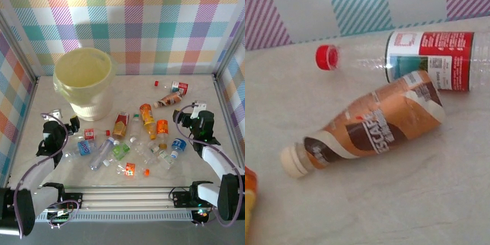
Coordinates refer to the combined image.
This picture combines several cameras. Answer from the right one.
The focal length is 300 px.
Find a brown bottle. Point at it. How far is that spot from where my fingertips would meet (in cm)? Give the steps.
Where the fingertips would meet: pixel (385, 239), depth ≈ 9.3 cm
Brown bottle: pixel (369, 125), depth ≈ 26.8 cm
Ahead = object depth - fingertip depth = 26.8 - 9.3 = 17.5 cm
Right of the fingertips ≈ -1.2 cm
Down from the fingertips ≈ -3.6 cm
Straight-line distance = √(ahead² + right² + down²) = √(17.5² + (-1.2)² + (-3.6)²) = 17.9 cm
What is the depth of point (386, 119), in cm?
26.7
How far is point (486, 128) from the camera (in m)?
0.306
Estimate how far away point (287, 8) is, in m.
0.468
